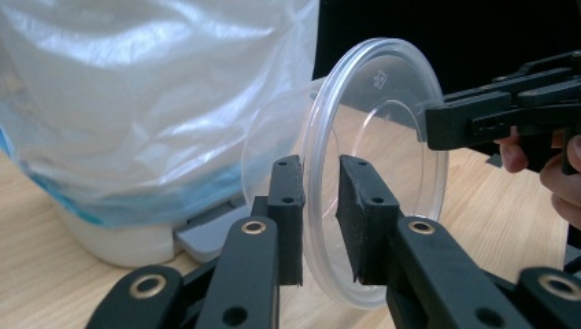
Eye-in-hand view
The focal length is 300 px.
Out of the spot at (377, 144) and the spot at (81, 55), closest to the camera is the spot at (81, 55).
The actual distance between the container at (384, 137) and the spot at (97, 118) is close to 148 mm.
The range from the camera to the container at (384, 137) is 170 mm.
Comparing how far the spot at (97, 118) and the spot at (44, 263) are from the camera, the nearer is the spot at (97, 118).
